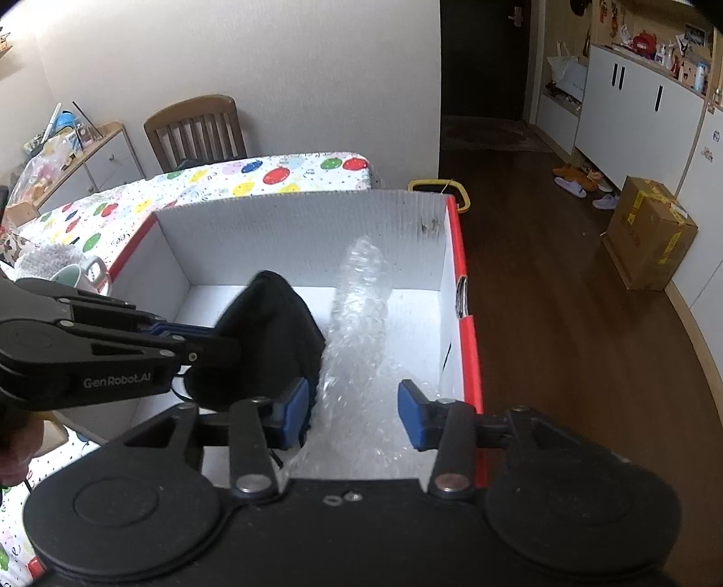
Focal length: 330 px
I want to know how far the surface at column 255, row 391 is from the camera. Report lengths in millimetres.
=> 202 mm.
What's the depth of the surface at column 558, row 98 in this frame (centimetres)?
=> 182.7 cm.
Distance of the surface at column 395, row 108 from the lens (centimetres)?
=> 107.0 cm.
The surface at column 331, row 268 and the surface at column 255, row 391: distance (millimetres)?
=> 150 mm.
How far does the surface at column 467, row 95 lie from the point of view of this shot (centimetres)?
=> 224.2 cm.
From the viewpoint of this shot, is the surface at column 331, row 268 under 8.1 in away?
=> No.
